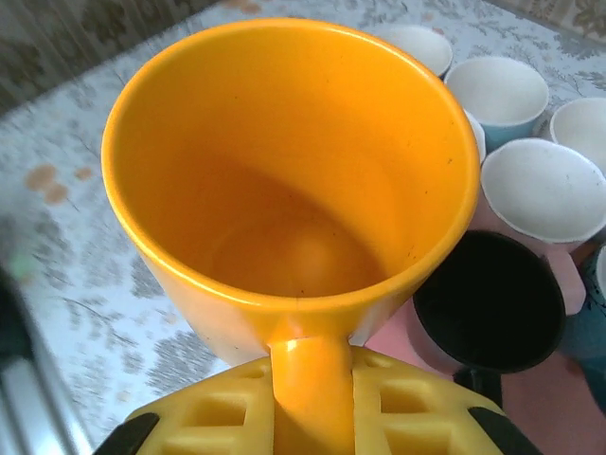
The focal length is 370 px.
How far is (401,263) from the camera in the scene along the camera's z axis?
112 mm

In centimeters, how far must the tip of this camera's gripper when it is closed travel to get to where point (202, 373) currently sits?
25.2

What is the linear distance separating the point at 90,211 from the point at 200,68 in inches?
14.91

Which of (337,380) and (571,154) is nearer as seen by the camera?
(337,380)

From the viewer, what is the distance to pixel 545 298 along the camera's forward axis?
225 mm

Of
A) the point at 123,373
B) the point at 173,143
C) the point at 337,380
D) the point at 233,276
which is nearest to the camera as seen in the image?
the point at 337,380

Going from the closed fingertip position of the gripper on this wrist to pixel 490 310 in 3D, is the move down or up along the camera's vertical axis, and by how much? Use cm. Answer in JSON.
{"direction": "down", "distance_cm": 2.7}

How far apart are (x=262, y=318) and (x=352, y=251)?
0.087 meters

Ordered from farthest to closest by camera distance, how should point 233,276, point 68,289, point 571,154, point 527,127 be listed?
point 68,289
point 527,127
point 571,154
point 233,276

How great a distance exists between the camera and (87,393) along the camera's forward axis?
1.019ft

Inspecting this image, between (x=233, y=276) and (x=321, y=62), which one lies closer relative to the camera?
(x=321, y=62)

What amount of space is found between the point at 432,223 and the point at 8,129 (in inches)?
23.45

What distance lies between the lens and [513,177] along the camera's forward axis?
26.8 centimetres

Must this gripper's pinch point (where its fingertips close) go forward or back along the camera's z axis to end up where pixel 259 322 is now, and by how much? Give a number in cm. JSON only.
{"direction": "back", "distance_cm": 2.8}

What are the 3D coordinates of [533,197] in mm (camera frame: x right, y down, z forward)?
(168, -22, 271)

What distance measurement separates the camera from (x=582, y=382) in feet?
0.921

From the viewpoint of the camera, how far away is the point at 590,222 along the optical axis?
23.4cm

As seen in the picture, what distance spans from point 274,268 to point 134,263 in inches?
10.74

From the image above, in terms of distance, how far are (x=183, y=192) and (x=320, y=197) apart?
0.054 m

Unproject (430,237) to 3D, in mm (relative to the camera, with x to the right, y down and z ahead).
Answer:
(30, 2, 89)

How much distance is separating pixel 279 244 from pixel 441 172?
0.077 m

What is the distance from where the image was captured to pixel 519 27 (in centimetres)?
50.4

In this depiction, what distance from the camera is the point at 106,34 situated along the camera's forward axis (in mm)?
585

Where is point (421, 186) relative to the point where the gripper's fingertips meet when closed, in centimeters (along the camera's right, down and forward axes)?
(3.1, -4.7, 1.0)

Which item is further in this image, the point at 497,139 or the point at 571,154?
the point at 497,139

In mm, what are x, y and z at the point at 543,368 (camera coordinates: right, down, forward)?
(187, 111, 288)

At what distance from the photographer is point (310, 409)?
0.219 feet
